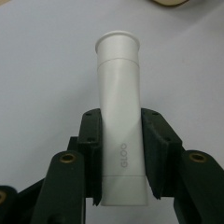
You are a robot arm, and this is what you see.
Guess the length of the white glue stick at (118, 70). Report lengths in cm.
7.5

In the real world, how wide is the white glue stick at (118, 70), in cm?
1.6

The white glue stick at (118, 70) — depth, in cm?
8.9

